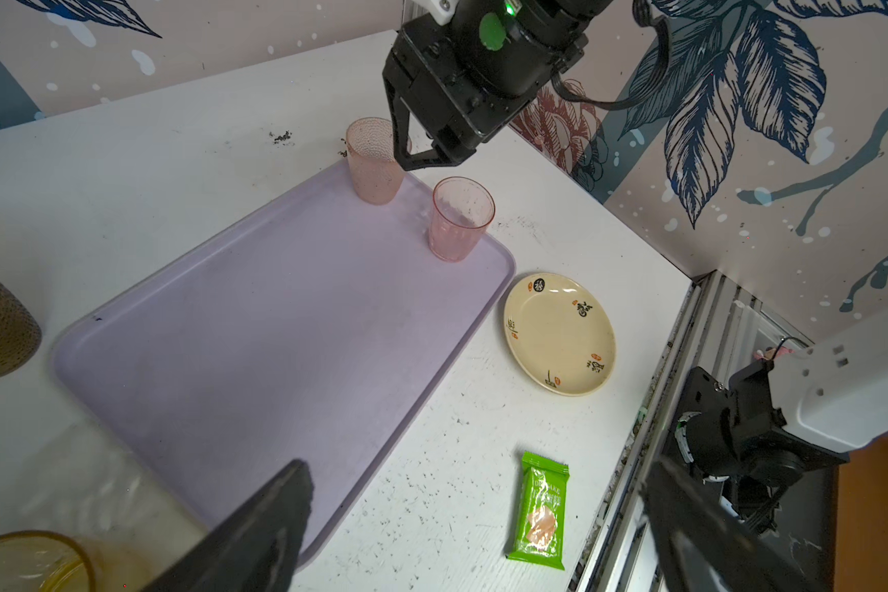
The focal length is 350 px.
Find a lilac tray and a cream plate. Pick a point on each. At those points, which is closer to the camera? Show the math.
Lilac tray: pixel (280, 350), depth ≈ 33.3 cm
Cream plate: pixel (556, 320), depth ≈ 44.7 cm
Depths: 33.3 < 44.7
Closer: lilac tray
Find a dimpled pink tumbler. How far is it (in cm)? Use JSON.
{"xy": [464, 207], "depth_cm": 44.0}
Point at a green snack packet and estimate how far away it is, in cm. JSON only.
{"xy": [538, 535], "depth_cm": 31.1}
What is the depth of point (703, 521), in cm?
7.2
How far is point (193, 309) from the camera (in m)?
0.328
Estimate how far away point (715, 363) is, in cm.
49.3
